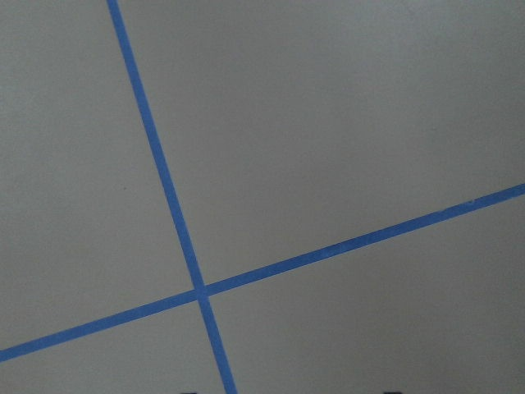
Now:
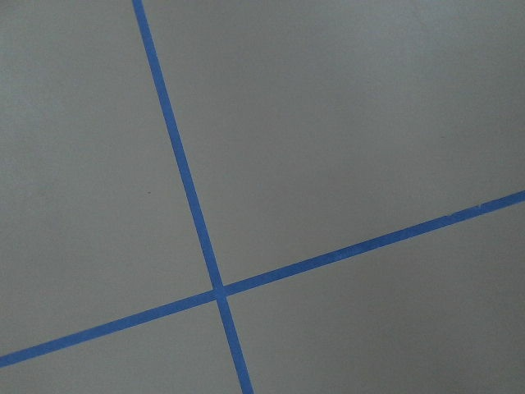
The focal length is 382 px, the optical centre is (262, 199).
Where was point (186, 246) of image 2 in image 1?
[166, 244]
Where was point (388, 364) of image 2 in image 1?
[376, 366]
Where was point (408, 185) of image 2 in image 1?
[397, 180]
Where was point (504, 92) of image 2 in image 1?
[499, 81]
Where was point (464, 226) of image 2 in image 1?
[456, 222]
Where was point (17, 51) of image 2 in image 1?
out of view
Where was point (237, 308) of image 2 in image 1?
[219, 308]
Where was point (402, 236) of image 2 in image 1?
[391, 233]
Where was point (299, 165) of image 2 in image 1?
[284, 159]
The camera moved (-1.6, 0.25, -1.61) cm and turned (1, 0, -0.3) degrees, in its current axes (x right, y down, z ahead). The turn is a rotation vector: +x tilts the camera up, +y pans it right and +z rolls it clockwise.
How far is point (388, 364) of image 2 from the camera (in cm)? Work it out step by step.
Same point in image 1: (376, 366)
Lens distortion: small
With the camera's turn undone = (376, 366) rotated by (-1, 0, 0.3) degrees = (376, 375)
Parallax in x = 376 - 388 = -12 px
Pixels from centre = 376 - 262 = 114 px
Depth = (focal length · move right - pixels from centre · move ahead) / parallax = (382 · (-1.6) - 114 · (-1.61)) / (-12) = (-611.2 - (-183.54)) / (-12) = -427.66 / (-12) = 35.6 cm
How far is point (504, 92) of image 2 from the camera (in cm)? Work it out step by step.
Same point in image 1: (499, 81)
Lens distortion: small
With the camera's turn undone = (499, 81) rotated by (-1, 0, 0.3) degrees = (498, 89)
Parallax in x = 498 - 504 = -6 px, too small to triangulate
Depth ≈ 39.0 cm
